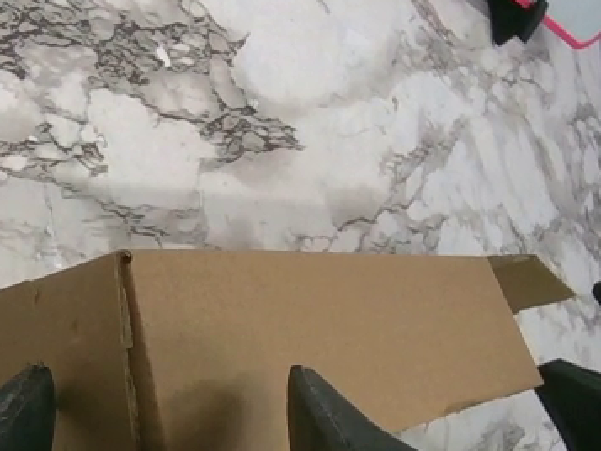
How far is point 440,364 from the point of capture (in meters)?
0.221

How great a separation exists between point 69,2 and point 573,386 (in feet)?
0.757

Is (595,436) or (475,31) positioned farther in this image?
(475,31)

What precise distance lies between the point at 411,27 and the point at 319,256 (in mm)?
305

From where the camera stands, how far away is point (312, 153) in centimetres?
36.0

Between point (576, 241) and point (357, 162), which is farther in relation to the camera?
point (576, 241)

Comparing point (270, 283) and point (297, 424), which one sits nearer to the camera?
point (297, 424)

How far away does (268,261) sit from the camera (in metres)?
0.177

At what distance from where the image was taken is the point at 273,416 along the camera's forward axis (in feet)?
0.520

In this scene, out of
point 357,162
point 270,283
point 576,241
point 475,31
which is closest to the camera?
point 270,283

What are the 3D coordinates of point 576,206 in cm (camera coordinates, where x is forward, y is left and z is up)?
(69.6, -24.5, 1.6)

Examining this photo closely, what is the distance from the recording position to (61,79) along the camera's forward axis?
0.795 feet

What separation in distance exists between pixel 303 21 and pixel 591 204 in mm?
464

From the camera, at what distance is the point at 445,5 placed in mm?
509

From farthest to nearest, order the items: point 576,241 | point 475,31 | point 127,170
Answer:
point 576,241 > point 475,31 > point 127,170

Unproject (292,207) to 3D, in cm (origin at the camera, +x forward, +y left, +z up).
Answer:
(34.0, 0.5, 0.8)

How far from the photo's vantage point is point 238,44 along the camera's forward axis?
0.324 m

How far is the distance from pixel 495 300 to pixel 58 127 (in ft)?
0.538

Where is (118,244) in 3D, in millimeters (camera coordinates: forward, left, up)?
(253, 64, -7)

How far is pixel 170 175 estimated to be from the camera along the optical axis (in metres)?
0.279

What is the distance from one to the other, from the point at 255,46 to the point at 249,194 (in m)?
0.068

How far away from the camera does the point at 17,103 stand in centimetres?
22.7

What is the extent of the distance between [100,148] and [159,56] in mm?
51
